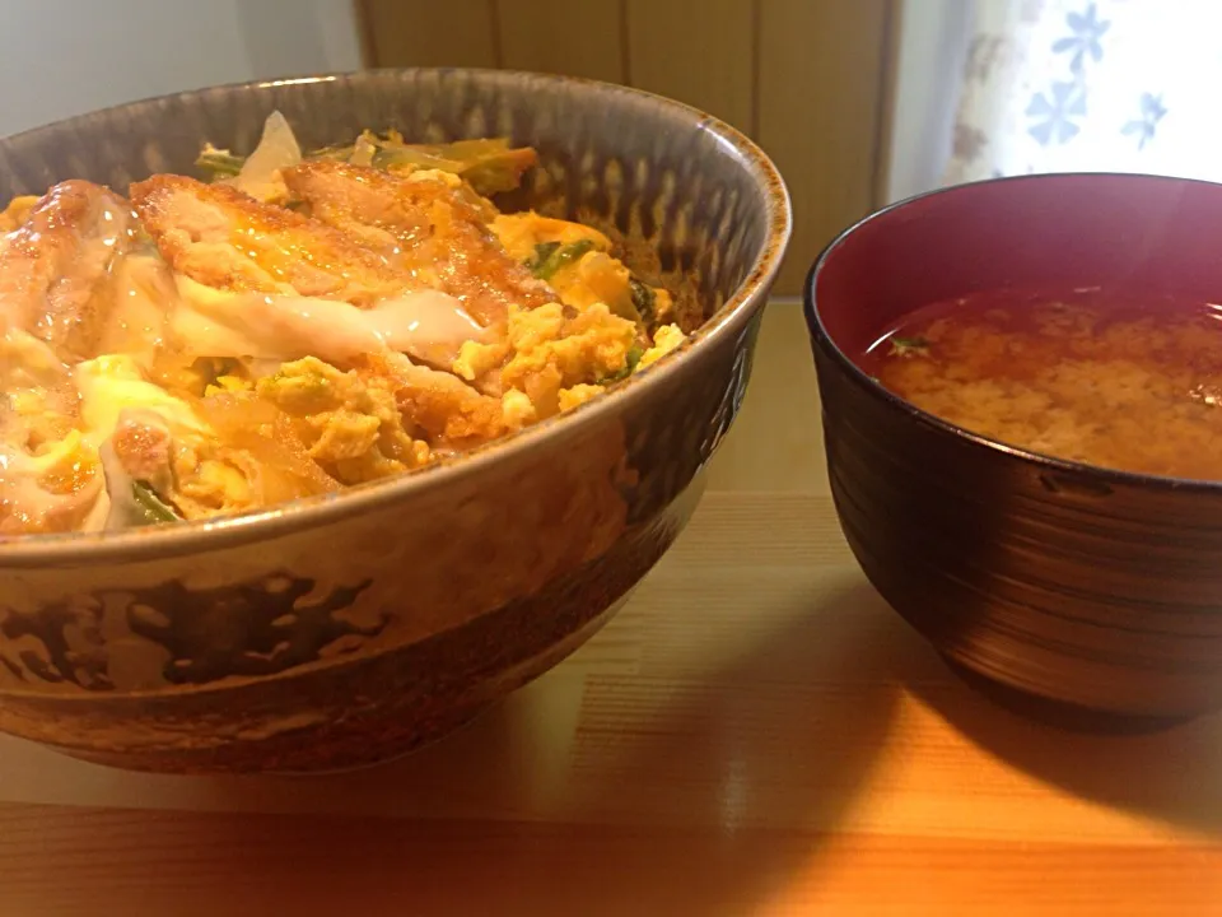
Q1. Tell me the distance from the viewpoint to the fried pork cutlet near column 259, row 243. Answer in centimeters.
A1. 31.7 cm

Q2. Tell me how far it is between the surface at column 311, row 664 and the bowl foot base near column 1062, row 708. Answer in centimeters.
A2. 14.9 cm

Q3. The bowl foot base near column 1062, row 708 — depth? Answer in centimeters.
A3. 32.5 cm

